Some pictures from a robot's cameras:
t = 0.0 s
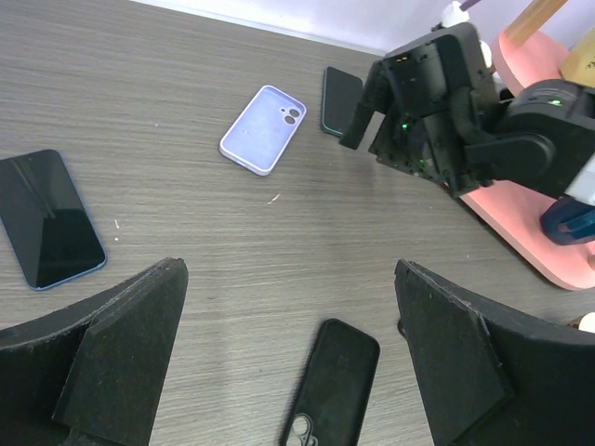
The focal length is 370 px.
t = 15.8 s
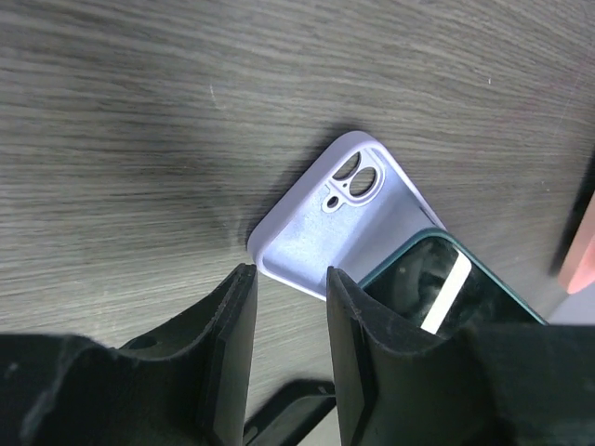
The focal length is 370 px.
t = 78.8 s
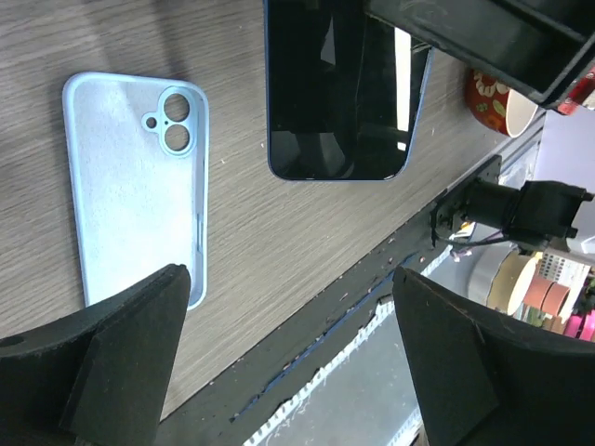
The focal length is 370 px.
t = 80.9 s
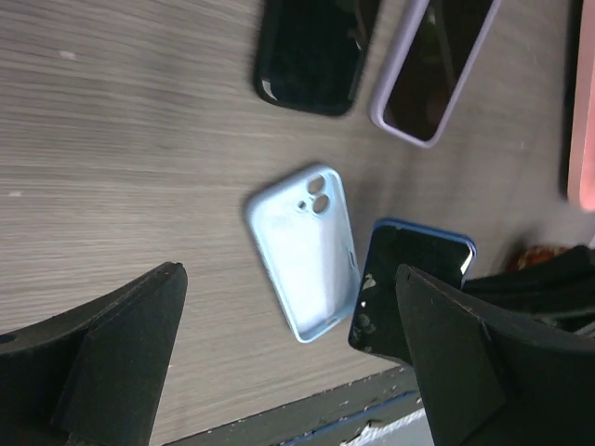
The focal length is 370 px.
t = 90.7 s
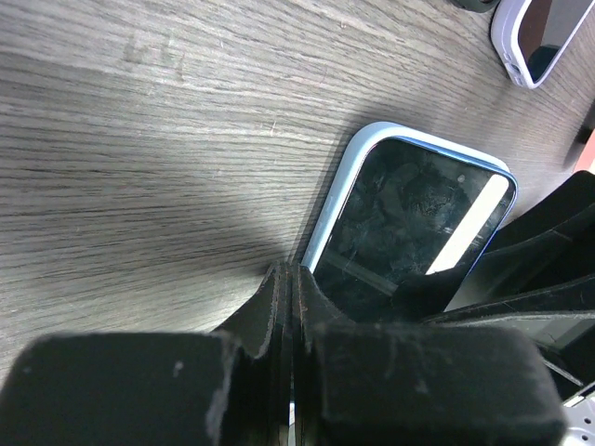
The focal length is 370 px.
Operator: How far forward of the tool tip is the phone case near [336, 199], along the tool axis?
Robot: 0.015 m
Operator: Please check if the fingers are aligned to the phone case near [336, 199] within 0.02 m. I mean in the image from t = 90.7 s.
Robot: no
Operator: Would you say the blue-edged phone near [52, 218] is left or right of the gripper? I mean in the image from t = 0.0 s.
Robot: left
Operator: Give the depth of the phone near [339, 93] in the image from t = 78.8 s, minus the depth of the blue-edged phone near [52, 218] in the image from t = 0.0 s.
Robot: -0.208 m
